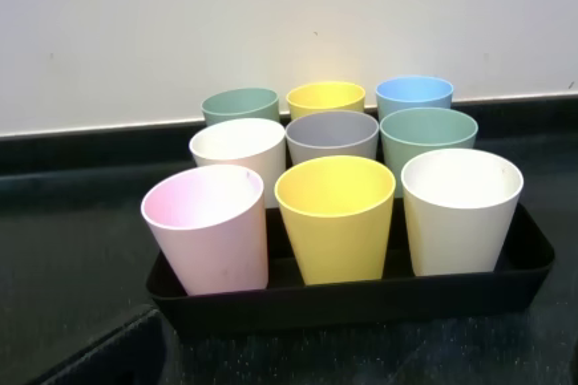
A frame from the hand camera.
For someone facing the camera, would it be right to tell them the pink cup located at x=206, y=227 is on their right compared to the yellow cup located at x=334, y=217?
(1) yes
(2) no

(1)

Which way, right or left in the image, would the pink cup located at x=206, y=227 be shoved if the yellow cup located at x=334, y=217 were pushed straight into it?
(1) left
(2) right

(1)

